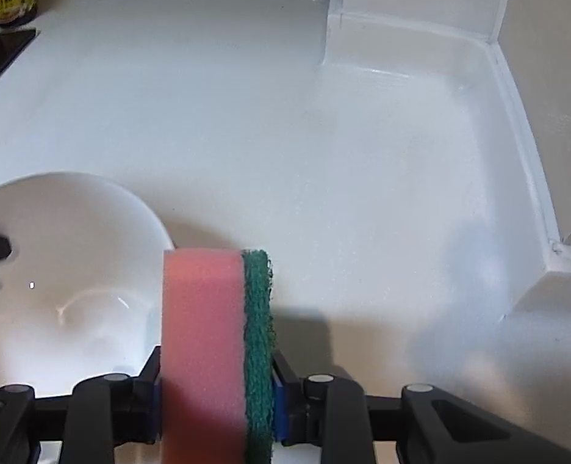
Does the camera see the spot at column 390, row 13 from a shorter distance than the spot at column 10, row 306?
No.
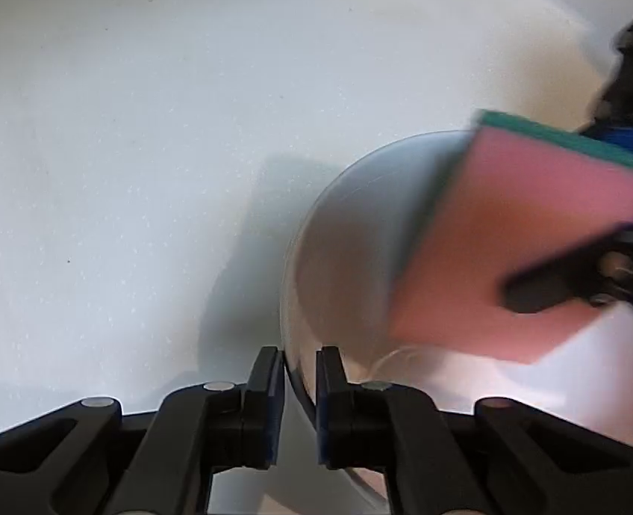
Does the camera see the spot at column 25, row 395 from a shorter distance than the spot at column 598, row 87?
Yes.
